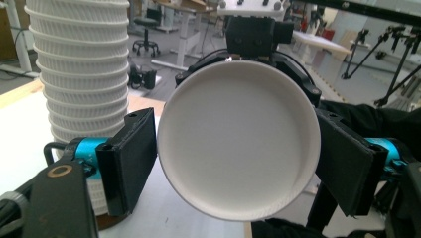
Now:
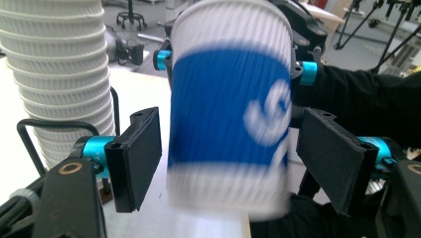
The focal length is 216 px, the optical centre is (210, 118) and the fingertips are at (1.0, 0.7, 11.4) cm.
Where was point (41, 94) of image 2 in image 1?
[66, 107]
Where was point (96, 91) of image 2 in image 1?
[115, 107]
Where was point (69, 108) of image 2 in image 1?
[88, 121]
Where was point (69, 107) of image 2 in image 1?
[88, 120]
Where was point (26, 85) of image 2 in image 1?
[54, 100]
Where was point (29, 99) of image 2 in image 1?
[54, 111]
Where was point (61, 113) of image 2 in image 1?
[80, 126]
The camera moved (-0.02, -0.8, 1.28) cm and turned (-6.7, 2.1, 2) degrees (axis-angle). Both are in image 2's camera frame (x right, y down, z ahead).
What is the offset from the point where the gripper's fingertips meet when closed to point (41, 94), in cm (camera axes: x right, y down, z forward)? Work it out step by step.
Same point in image 1: (66, 107)
Lens distortion: small
With the camera's turn undone = (66, 107) rotated by (6.7, -2.1, -2) degrees = (52, 86)
Disparity in x = 52 − 41 = 11 px
Pixels from centre = 52 − 210 = -158 px
Depth = (focal length × move right − pixels from centre × move ahead) / disparity = (216 × (-0.02) − (-158) × 1.28) / 11 = (-4.32 − (-202.24)) / 11 = 197.92 / 11 = 18.0 cm
Right of the camera ≈ -14.3 cm
Down from the camera ≈ -2.0 cm
Offset = (right, down, depth) − fingertips = (-14.3, -2.0, 18.0) − (1.0, 0.7, 11.4) = (-15.3, -2.7, 6.6) cm
Between the fingers? no
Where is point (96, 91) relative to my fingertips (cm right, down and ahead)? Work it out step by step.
Same point in image 1: (115, 107)
Lens distortion: small
With the camera's turn undone = (115, 107) rotated by (6.7, -2.1, -2) degrees = (103, 85)
Disparity in x = 103 − 96 = 7 px, too small to triangulate
Depth ≈ 20.3 cm
Right of the camera = (x − centre x) × depth / focal length = (96 − 210) × 20.3 / 216 = -10.7 cm
Down from the camera = (y − centre y) × depth / focal length = (91 − 118) × 20.3 / 216 = -2.5 cm
Offset = (right, down, depth) − fingertips = (-10.7, -2.5, 20.3) − (1.0, 0.7, 11.4) = (-11.7, -3.2, 8.9) cm
Between the fingers? no
